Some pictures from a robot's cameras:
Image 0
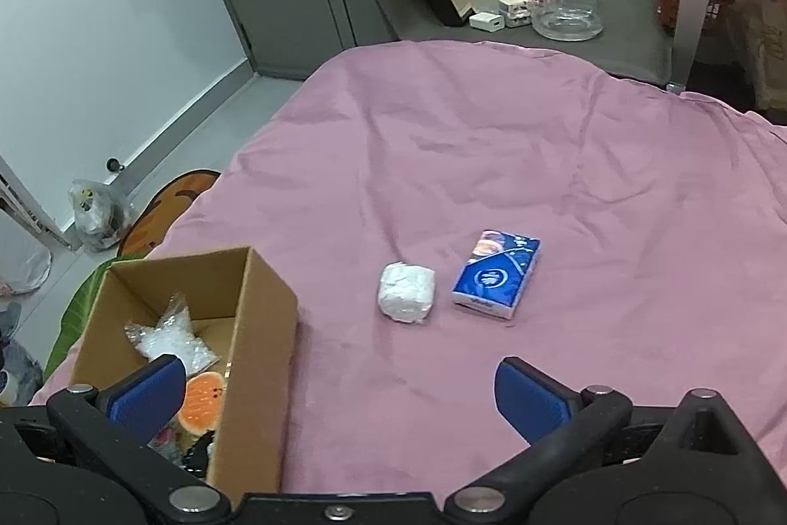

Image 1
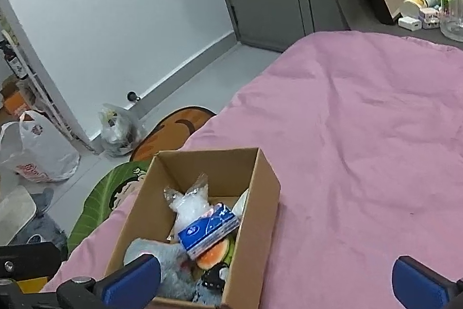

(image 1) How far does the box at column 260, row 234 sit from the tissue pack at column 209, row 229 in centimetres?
6cm
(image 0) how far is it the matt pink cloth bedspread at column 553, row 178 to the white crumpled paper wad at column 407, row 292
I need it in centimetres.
19cm
